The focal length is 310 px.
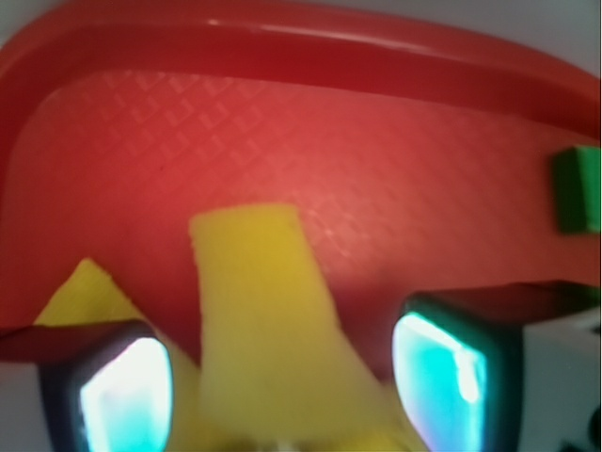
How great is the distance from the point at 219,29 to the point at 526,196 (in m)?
0.125

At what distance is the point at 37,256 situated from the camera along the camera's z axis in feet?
0.341

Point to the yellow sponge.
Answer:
(254, 283)

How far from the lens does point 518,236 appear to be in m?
0.111

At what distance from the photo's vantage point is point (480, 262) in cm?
11.0

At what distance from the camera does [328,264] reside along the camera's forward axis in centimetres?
10.8

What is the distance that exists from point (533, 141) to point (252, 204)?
4.36 inches

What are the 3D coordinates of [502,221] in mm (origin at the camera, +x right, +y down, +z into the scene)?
(81, -3, 111)

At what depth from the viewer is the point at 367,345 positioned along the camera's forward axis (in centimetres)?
10.6

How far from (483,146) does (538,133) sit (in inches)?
0.98

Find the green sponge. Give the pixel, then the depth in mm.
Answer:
(577, 188), 103 mm

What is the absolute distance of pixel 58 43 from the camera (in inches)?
3.82

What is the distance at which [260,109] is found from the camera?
4.34 inches

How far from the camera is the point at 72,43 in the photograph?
99 millimetres

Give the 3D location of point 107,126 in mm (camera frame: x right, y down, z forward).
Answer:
(-64, -37, 107)
